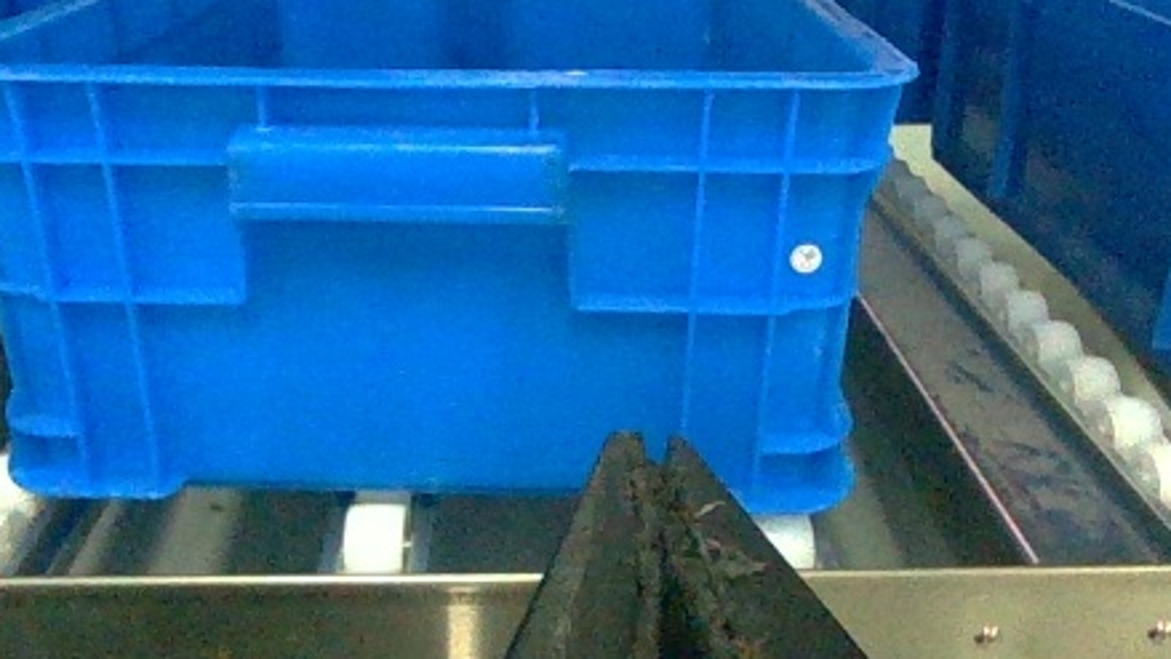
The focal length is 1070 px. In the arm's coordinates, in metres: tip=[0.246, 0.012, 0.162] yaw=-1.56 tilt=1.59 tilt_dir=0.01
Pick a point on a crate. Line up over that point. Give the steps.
Crate: at (436, 188)
Going straight down, the gripper lands: below the picture
Gap right in the picture ≈ -0.042 m
Gap up in the picture ≈ 0.210 m
Picture right, in the arm's axes = (cos(yaw), sin(yaw)) = (cos(-1.56), sin(-1.56)) = (0.011, -1.000)
Picture up, in the arm's axes = (-sin(yaw), cos(yaw)) = (1.000, 0.011)
Move = gap right · picture right + gap up · picture up = -0.042 · (0.011, -1.000) + 0.210 · (1.000, 0.011) = (0.210, 0.044) m
Goal = tip + move = (0.246, 0.012) + (0.210, 0.044) = (0.456, 0.056) m
Distance to move = √(0.210² + 0.044²) = 0.215 m
Lined up already (within 0.02 m)? 0.215 ≥ 0.02, so no
